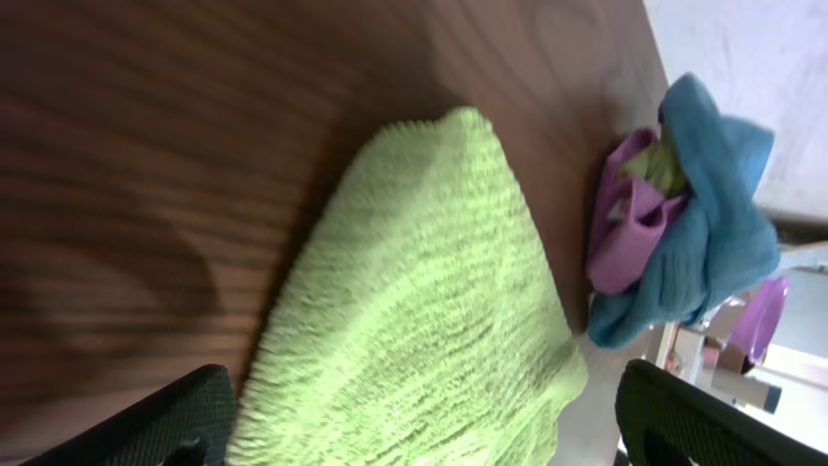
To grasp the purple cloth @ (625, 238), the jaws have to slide right.
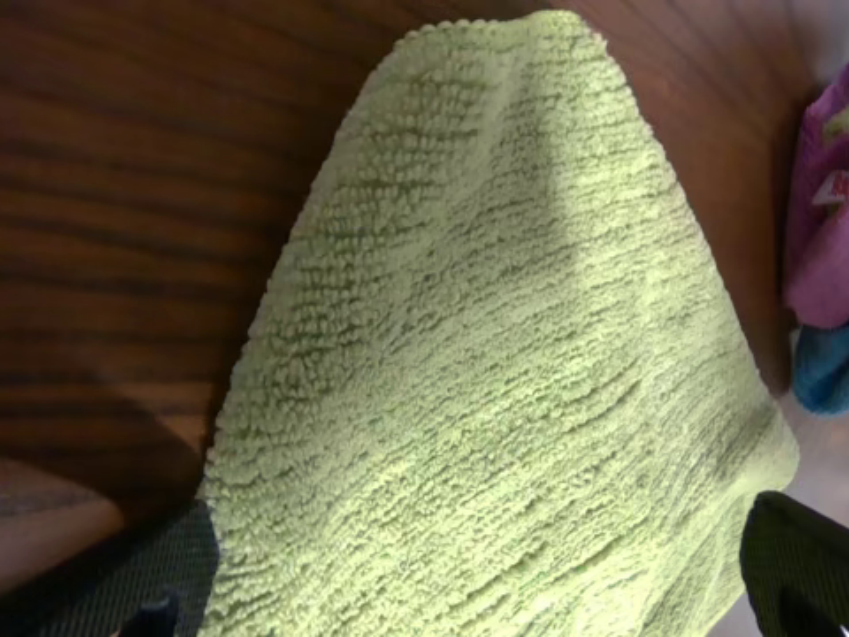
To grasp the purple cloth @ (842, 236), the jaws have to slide right.
